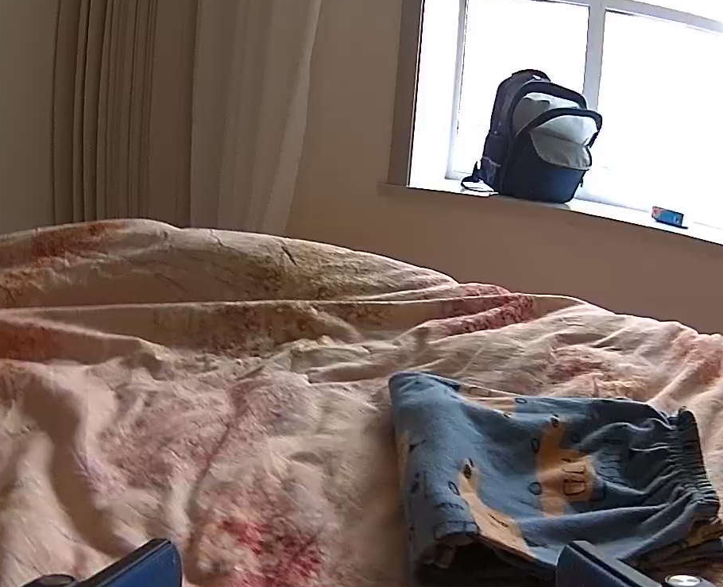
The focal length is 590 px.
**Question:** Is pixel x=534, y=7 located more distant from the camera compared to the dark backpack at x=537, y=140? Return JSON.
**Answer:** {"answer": true}

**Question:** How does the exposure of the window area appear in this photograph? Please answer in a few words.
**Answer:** Very bright and overexposed

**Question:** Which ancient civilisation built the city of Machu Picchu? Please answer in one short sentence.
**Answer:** Machu Picchu was built by the Inca civilisation.

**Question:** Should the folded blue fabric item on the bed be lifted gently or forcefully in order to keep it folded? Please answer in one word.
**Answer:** Gently

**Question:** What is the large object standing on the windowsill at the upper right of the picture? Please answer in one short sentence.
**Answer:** It is a dark backpack with a pale grey section on its front.

